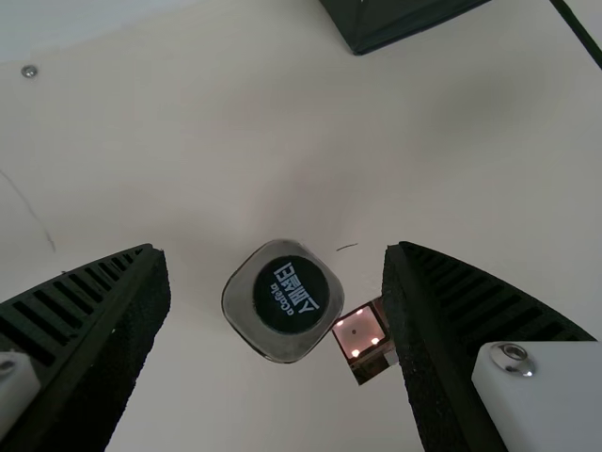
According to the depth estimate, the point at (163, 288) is 12 centimeters from the camera.
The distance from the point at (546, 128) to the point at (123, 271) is 47 centimeters.
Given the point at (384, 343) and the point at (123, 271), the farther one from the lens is the point at (384, 343).
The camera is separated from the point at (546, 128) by 41 centimeters.
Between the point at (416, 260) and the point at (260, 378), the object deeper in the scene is the point at (260, 378).
